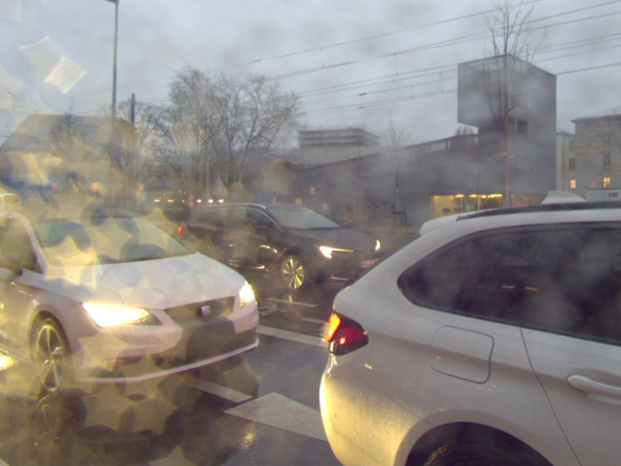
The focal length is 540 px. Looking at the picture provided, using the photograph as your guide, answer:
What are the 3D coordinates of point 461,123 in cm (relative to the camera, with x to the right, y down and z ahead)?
(1268, -895, 4381)

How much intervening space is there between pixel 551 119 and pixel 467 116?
29.6ft

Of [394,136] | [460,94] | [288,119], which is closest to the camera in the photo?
[394,136]

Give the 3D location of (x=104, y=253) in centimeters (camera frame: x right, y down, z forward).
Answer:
(-228, 21, 623)

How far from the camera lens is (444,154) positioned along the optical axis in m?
45.1

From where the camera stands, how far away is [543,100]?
4508cm

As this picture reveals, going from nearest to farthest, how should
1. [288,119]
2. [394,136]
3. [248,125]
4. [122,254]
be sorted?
[122,254]
[394,136]
[248,125]
[288,119]

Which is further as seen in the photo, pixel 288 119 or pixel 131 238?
pixel 288 119

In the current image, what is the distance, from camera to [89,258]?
609 centimetres

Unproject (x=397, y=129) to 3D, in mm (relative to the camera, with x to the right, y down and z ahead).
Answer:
(4233, -4877, 25454)

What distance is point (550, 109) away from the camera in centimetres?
4615

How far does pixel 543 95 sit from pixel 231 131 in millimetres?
40523

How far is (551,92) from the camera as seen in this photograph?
46.3 m

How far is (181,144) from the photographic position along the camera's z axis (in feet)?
219

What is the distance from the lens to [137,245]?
6.41 m

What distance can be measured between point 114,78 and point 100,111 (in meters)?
59.4

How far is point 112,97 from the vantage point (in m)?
19.8

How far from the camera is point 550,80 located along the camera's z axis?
46243 millimetres

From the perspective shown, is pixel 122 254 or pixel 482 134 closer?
pixel 122 254

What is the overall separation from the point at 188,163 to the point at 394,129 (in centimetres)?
4009

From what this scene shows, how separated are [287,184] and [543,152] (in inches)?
1079

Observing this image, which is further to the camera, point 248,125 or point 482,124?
point 248,125

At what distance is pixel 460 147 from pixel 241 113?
3636 centimetres
